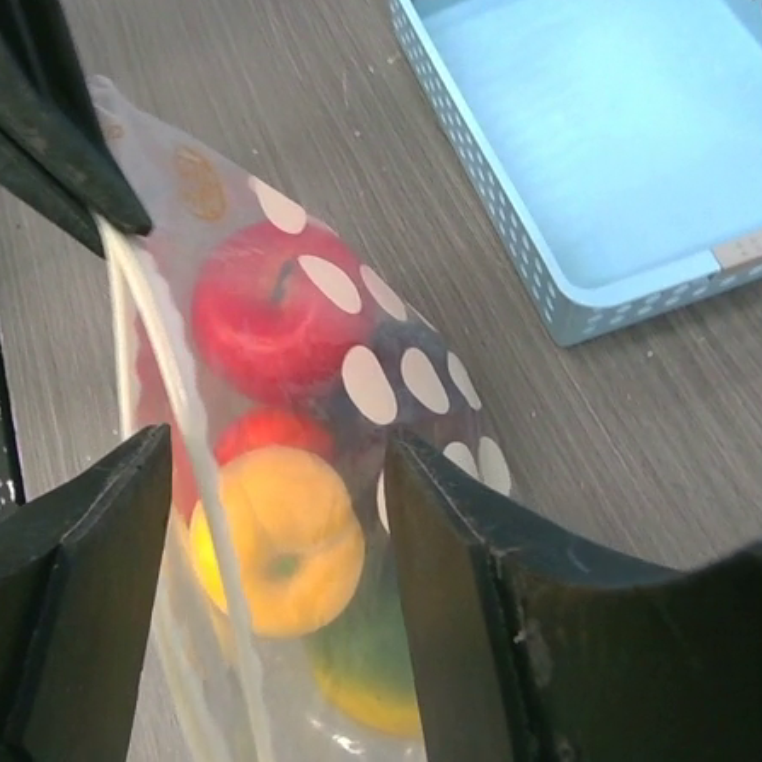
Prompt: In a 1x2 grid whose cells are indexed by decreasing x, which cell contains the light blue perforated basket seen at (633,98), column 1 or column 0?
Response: column 0

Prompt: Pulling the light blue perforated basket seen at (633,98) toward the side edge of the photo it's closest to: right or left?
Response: right

